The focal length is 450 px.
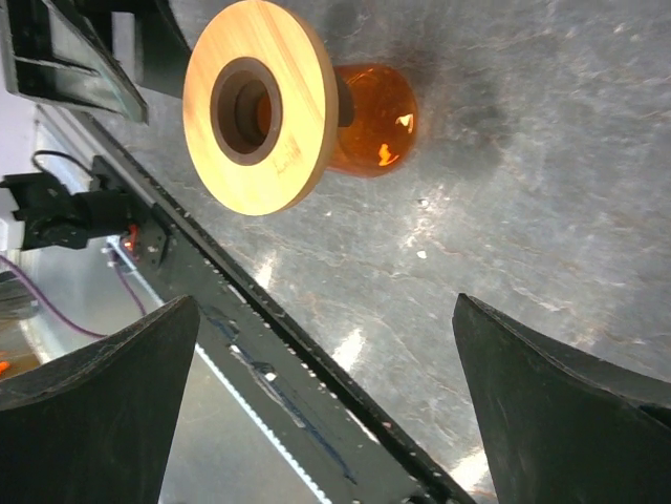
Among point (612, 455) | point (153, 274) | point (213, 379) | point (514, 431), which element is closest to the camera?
point (612, 455)

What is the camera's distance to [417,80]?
0.344m

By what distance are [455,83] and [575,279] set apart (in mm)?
161

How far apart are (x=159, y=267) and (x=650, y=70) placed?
0.559 metres

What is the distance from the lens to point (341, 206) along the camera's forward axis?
0.411 m

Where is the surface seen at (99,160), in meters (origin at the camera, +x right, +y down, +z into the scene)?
(-0.343, -0.133, 0.648)

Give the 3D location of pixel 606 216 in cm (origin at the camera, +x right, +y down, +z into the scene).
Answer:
(17.1, -2.2, 28.6)

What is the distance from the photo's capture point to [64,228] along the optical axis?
0.529m

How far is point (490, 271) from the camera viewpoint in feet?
1.109

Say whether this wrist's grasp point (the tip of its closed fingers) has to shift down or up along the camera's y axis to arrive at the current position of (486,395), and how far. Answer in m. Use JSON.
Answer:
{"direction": "down", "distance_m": 0.020}

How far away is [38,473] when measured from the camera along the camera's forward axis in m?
0.068

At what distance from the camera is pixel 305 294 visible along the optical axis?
1.504ft

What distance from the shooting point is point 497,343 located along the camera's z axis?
0.370 feet

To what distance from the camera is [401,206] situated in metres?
0.374

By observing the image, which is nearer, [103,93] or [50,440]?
[50,440]

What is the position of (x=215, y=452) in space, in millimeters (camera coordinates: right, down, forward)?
(-164, 272, 611)

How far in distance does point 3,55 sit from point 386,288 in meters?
0.314

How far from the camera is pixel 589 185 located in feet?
0.945

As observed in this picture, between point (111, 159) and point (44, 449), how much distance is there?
0.647 m

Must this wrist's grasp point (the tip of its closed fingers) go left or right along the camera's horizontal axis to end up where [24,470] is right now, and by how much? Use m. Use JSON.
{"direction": "left", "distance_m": 0.042}

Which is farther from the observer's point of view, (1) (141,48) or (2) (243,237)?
(2) (243,237)

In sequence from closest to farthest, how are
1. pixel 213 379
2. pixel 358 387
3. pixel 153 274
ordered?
pixel 358 387
pixel 213 379
pixel 153 274

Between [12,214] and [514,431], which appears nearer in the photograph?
[514,431]

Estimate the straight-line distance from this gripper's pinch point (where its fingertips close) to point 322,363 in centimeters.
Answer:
33.0

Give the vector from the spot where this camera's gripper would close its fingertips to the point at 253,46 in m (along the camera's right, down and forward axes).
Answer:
(-0.042, -0.132, 0.101)

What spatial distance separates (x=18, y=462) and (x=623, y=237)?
1.039 ft

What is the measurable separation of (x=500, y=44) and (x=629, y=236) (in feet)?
0.493
